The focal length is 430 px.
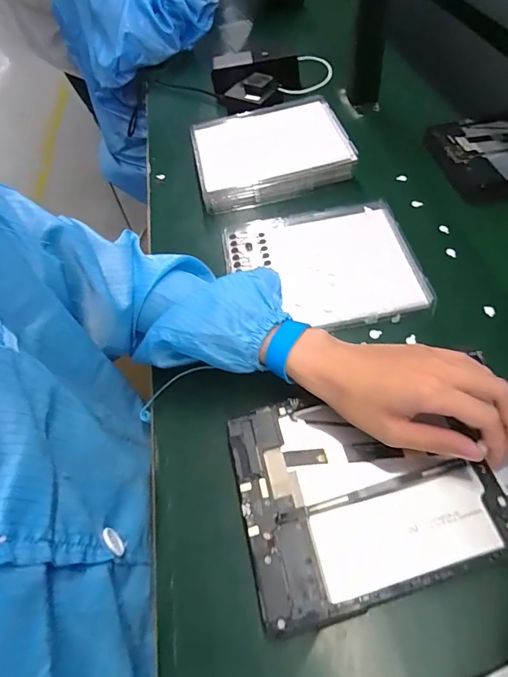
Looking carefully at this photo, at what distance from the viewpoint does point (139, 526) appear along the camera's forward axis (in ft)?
1.189

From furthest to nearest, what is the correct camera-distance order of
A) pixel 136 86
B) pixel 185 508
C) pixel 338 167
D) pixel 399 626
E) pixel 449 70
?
pixel 136 86
pixel 449 70
pixel 338 167
pixel 185 508
pixel 399 626

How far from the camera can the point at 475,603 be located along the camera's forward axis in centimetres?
34.1

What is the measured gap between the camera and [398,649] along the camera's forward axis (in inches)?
12.93

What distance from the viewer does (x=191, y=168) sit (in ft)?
2.079

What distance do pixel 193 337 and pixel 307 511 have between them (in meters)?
0.160

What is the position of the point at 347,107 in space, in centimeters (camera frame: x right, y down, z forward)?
(15.6, -38.6, 65.6)

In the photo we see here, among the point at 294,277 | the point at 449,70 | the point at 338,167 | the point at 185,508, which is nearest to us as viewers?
the point at 185,508

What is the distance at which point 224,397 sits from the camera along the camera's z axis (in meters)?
0.429

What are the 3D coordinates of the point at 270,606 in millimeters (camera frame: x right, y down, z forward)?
(12, 178, 327)

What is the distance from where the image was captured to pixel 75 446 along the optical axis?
0.997 feet

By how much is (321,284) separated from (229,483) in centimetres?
22.3

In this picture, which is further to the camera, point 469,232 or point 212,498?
point 469,232

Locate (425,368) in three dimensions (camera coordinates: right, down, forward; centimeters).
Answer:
(12.6, 1.9, 31.9)

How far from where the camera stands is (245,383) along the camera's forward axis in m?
0.430

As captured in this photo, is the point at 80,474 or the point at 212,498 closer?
the point at 80,474

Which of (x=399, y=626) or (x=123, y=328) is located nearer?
(x=399, y=626)

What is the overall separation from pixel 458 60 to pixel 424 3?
1.112 ft

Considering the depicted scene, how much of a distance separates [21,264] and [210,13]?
77.9 centimetres

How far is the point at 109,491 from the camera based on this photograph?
32.9 cm

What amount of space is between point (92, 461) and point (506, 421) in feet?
0.966

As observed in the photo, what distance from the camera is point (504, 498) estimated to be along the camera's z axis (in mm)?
341

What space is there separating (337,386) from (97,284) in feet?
0.710
